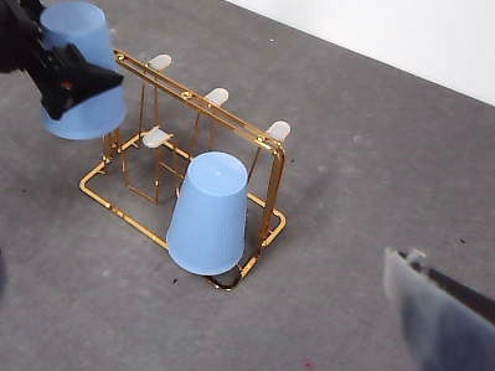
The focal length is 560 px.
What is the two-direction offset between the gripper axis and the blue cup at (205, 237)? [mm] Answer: left by 2 and down by 192
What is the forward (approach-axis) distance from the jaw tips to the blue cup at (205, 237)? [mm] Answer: 350
